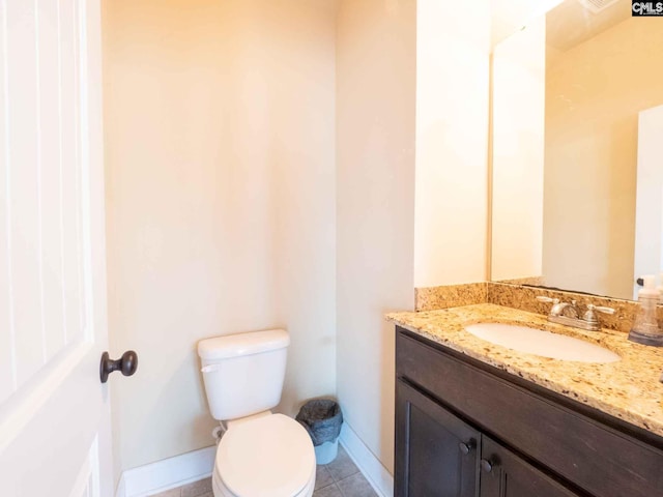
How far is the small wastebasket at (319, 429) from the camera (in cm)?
163.1
